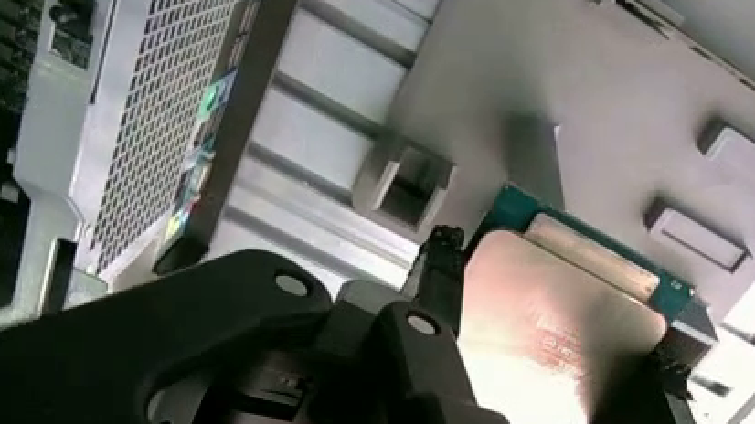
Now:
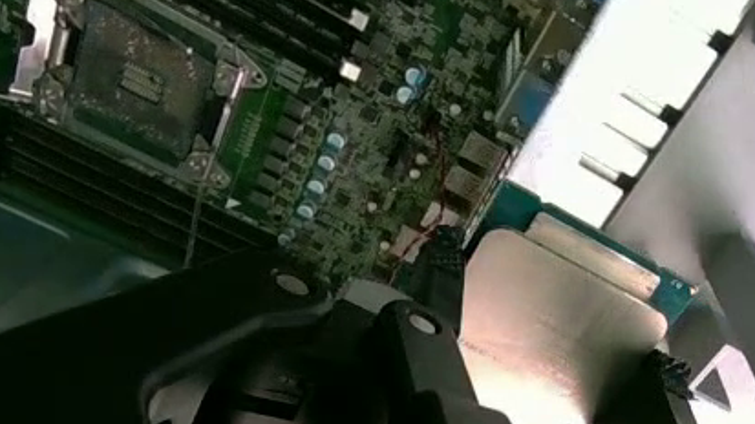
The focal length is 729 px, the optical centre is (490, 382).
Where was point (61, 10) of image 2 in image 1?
out of view
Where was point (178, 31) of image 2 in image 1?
out of view
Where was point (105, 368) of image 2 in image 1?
on the gripper
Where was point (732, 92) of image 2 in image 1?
out of view
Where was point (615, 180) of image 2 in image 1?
[399, 55]
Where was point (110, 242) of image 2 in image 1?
out of view
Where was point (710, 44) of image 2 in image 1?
out of view
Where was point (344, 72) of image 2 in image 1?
out of view
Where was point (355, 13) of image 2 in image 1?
out of view
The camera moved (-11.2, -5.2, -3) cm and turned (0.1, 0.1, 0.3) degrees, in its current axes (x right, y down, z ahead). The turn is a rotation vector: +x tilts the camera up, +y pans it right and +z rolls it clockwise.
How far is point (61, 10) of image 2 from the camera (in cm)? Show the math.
Match in image 1: out of view, so can't triangulate
Depth ≈ 31.8 cm
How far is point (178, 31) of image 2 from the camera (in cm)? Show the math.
Match in image 1: out of view, so can't triangulate
Depth ≈ 32.6 cm
